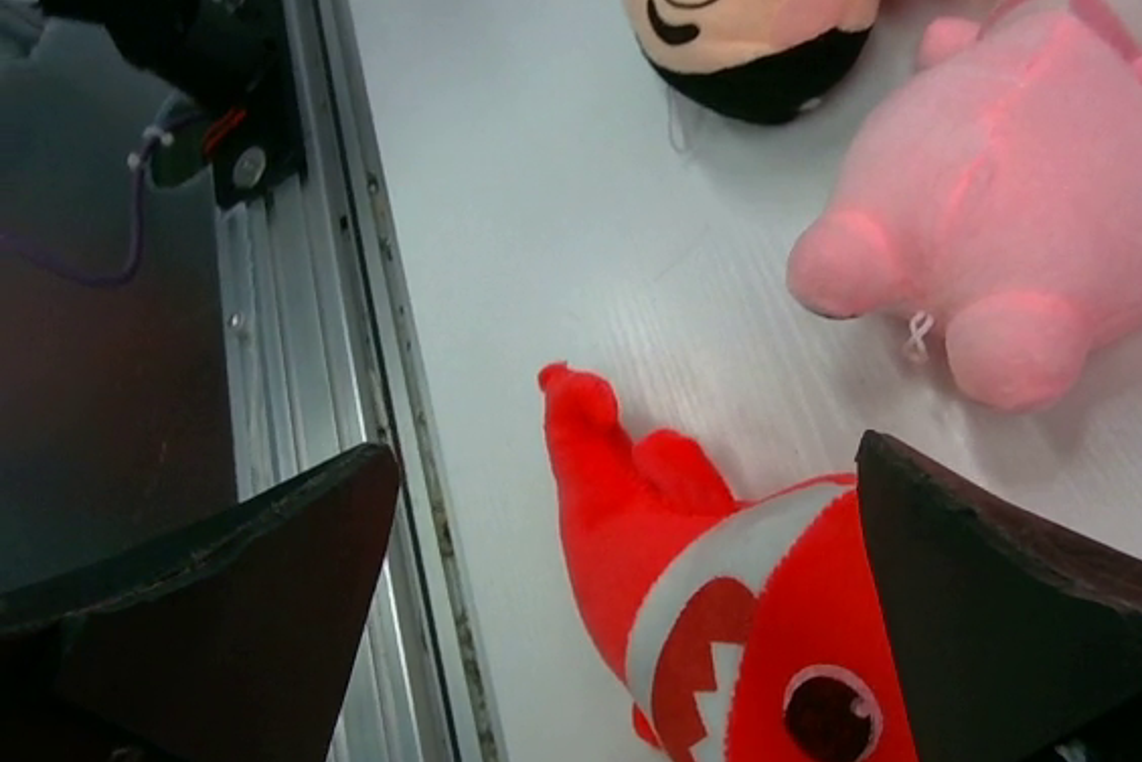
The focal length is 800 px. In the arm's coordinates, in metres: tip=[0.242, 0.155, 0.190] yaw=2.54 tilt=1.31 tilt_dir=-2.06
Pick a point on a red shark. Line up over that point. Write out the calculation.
Red shark: at (731, 611)
Going straight down, the gripper lands at: (753, 534)
Error right in the image: about -0.005 m
Error up in the image: about -0.021 m
Image right, in the arm's axes = (cos(yaw), sin(yaw)) = (cos(2.54), sin(2.54)) = (-0.824, 0.566)
Image up, in the arm's axes = (-sin(yaw), cos(yaw)) = (-0.566, -0.824)
Move = error right * image right + error up * image up = -0.005 * (-0.824, 0.566) + (-0.021) * (-0.566, -0.824) = (0.016, 0.014) m
Goal = tip + move = (0.242, 0.155) + (0.016, 0.014) = (0.258, 0.169) m
Length of the move = sqrt(0.016^2 + 0.014^2) = 0.021 m
Lined up before moving (within 0.02 m)? 0.021 >= 0.02, so no
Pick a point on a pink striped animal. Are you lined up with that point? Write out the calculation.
Pink striped animal: at (1027, 201)
Going straight down, the gripper lands at: (753, 534)
Error right in the image: about 0.085 m
Error up in the image: about 0.088 m
Image right, in the arm's axes = (cos(yaw), sin(yaw)) = (cos(2.54), sin(2.54)) = (-0.824, 0.566)
Image up, in the arm's axes = (-sin(yaw), cos(yaw)) = (-0.566, -0.824)
Move = error right * image right + error up * image up = 0.085 * (-0.824, 0.566) + 0.088 * (-0.566, -0.824) = (-0.120, -0.024) m
Goal = tip + move = (0.242, 0.155) + (-0.120, -0.024) = (0.122, 0.131) m
Length of the move = sqrt((-0.120)^2 + (-0.024)^2) = 0.122 m
Lined up (within 0.02 m)? 0.122 >= 0.02, so no
